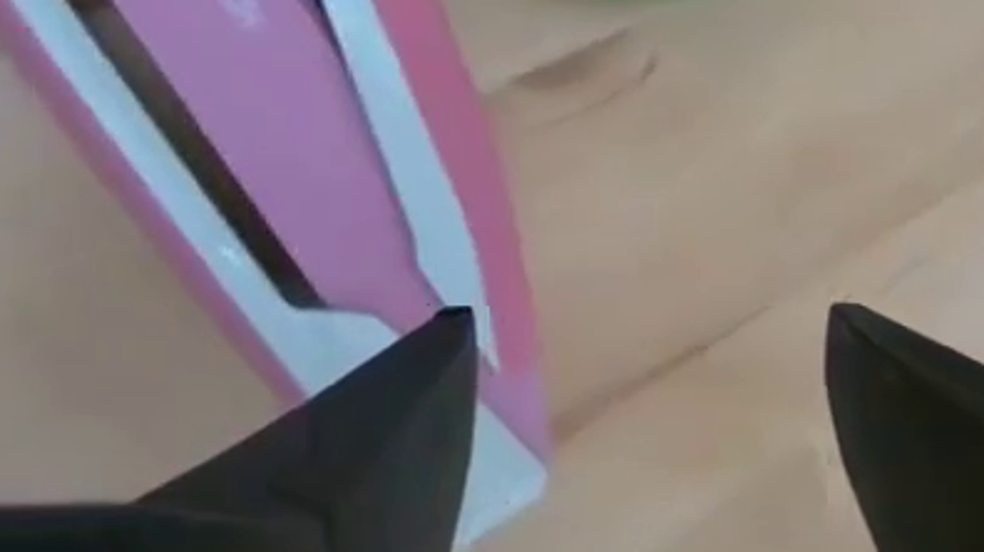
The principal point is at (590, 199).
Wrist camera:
What would the coordinates of the pink stapler be in the camera's reference frame (x right, y up, z backward), in centimetres? (-5.7, 1.4, -15.1)
